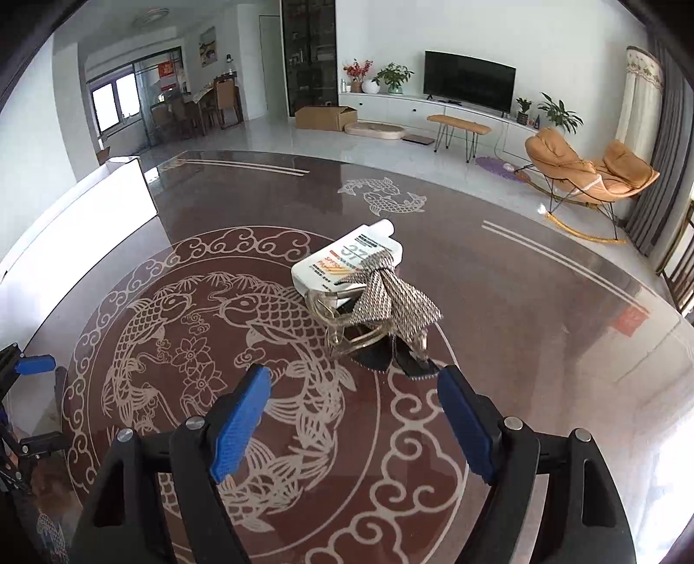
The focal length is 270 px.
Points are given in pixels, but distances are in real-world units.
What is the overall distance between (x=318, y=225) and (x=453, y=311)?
0.166m

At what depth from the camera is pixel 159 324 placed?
19.3cm

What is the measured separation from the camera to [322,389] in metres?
0.160

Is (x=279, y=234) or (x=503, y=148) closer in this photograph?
(x=279, y=234)

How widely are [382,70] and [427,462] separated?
10.319ft

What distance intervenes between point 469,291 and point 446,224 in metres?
0.102

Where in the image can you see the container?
(87, 217)

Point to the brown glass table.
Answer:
(499, 304)

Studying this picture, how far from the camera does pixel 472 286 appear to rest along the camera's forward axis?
0.710 ft

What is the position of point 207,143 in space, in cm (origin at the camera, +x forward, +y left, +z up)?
(274.9, 193.3, 206.7)

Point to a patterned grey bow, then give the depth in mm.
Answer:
(391, 300), 149 mm

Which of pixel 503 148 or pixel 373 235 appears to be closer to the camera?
pixel 373 235

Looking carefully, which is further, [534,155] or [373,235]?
[534,155]

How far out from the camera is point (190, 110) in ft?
9.419

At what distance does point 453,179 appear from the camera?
155.8 cm

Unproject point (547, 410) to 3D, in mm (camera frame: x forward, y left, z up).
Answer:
(137, -137, -79)

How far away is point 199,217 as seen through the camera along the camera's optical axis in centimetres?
31.1

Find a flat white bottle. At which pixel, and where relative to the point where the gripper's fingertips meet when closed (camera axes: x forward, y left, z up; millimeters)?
(347, 260), offset (81, 5, 66)

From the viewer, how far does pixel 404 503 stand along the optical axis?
11.2cm

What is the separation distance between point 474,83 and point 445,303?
2732 mm

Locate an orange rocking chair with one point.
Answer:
(599,174)

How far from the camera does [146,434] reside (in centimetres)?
12.8
